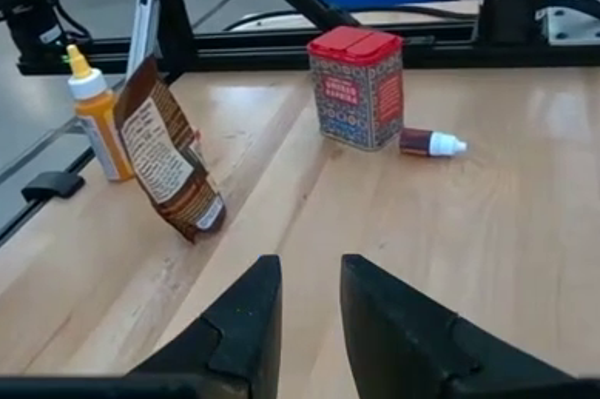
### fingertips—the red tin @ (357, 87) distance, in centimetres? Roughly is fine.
29 centimetres, roughly.

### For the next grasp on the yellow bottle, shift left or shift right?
Left for the yellow bottle.

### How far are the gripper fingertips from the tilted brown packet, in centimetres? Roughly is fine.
Roughly 24 centimetres.

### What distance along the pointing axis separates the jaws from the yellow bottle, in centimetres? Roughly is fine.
Roughly 30 centimetres ahead of the tips.

